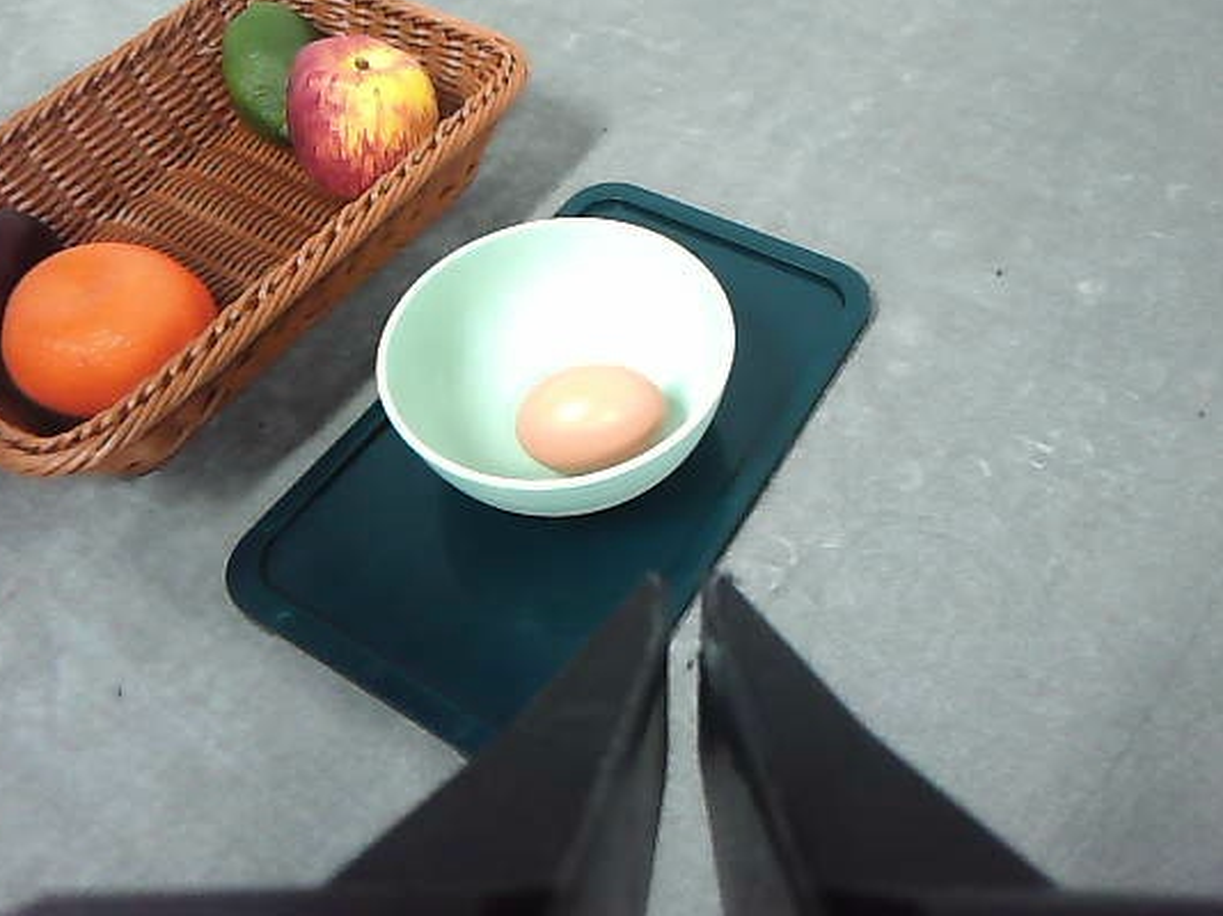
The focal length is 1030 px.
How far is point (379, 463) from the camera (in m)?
0.43
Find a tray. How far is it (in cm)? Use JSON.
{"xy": [445, 601], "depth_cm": 38.9}
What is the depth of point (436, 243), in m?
0.51
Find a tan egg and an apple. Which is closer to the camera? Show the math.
Tan egg: pixel (587, 417), depth ≈ 39.2 cm
Apple: pixel (358, 92), depth ≈ 47.0 cm
Comparison: 39.2 < 47.0
Answer: tan egg
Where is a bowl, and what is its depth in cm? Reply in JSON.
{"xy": [537, 298], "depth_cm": 44.0}
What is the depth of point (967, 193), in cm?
52.3
